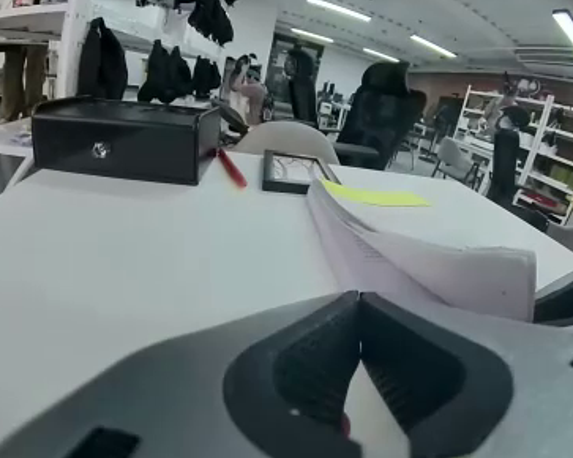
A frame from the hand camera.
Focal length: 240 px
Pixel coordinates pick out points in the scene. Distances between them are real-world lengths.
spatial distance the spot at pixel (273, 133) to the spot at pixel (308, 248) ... 54.5 cm
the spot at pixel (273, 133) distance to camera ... 67.2 cm
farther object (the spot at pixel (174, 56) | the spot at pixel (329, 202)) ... the spot at pixel (174, 56)
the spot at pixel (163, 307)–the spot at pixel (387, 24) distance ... 557.1 cm
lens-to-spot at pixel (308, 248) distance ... 21.8 cm
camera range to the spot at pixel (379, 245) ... 20.7 cm
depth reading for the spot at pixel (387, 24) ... 335.8 cm
